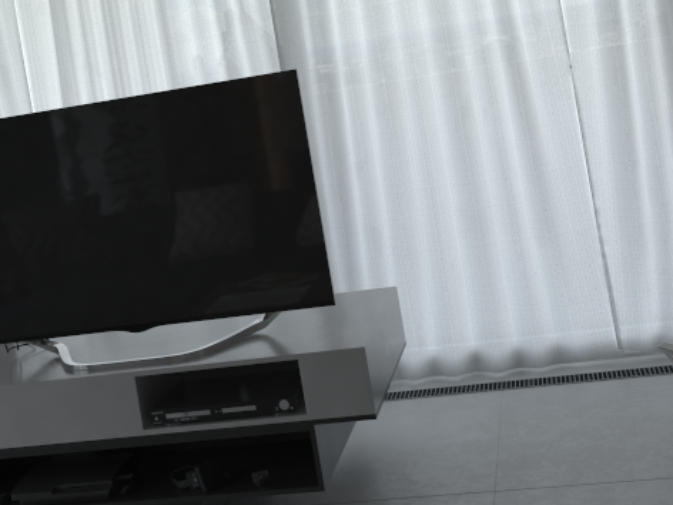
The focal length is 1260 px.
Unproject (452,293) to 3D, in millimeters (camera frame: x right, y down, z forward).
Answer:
(447, 151, 5056)

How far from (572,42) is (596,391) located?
1.28 meters

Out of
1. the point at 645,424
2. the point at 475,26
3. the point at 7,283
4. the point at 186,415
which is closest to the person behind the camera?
the point at 186,415

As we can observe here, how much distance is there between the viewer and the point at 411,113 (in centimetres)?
498

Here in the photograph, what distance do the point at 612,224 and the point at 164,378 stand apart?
75.9 inches

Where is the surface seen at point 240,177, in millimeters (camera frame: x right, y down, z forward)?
(-285, -221, 3751)

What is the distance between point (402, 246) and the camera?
5.03 m

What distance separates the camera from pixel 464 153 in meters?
4.93

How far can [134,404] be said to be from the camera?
12.1 feet

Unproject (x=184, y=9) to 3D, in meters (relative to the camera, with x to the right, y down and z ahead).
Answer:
(-0.62, -1.00, 5.10)

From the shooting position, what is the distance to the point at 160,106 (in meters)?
3.75

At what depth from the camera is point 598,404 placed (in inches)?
178

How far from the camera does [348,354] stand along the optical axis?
3.58 m

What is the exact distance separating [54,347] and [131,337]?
0.88 ft

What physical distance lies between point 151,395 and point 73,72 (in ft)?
6.15

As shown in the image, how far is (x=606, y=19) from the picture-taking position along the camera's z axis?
4766mm

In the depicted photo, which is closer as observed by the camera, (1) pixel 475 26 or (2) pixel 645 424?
(2) pixel 645 424

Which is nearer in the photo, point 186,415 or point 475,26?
point 186,415

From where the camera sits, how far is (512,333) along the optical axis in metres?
5.08

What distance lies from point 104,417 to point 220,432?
1.14 ft

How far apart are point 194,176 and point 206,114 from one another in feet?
0.62

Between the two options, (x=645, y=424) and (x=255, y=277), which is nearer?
(x=255, y=277)

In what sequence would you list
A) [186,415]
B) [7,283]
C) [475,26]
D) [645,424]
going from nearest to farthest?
1. [186,415]
2. [7,283]
3. [645,424]
4. [475,26]
